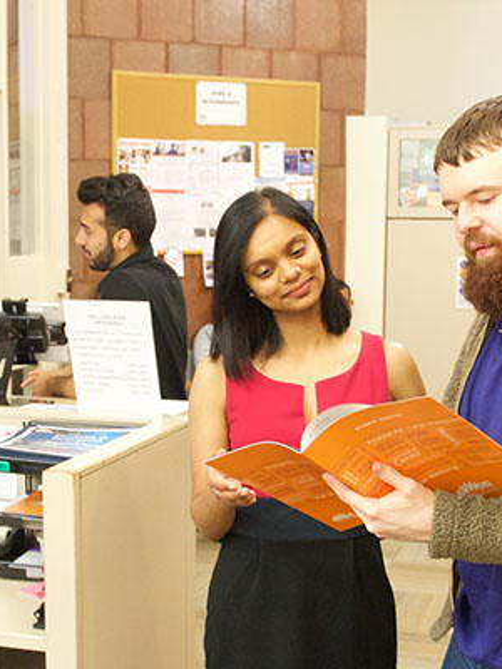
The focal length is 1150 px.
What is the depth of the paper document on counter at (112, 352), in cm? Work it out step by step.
Endpoints: (112, 300), (112, 415)
Actual size ≈ 24.2 cm
Size in the image = 415 − 300 = 115 px
Distance from the camera = focal length × actual size ÷ size in the image = 1150 × 24.2 ÷ 115 = 242.0 cm
